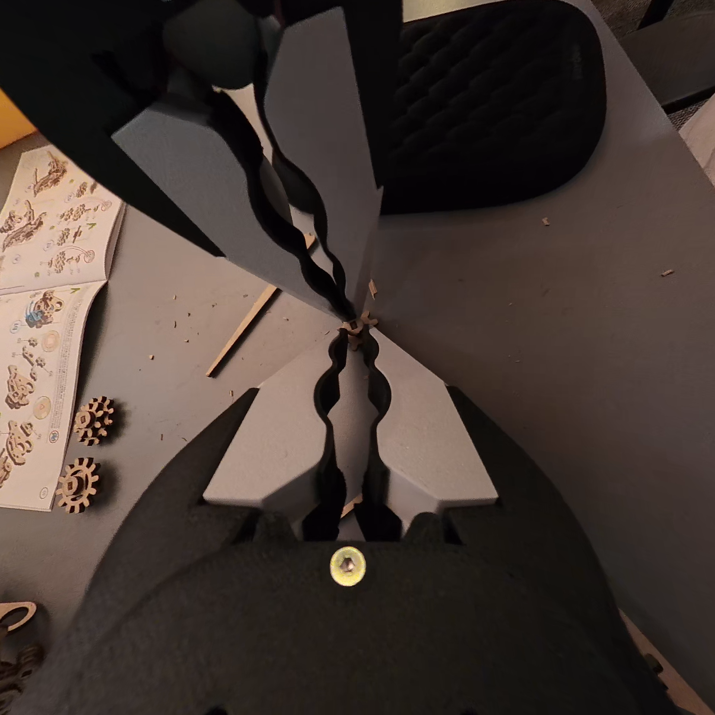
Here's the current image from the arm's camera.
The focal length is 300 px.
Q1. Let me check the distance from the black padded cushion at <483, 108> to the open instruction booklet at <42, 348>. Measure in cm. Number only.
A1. 31

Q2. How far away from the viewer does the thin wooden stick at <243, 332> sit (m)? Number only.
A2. 0.18

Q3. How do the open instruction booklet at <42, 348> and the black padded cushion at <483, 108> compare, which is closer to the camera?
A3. black padded cushion

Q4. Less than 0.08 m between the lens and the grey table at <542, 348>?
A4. nope

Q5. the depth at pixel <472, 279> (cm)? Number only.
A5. 16

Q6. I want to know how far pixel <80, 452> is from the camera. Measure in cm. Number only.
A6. 19

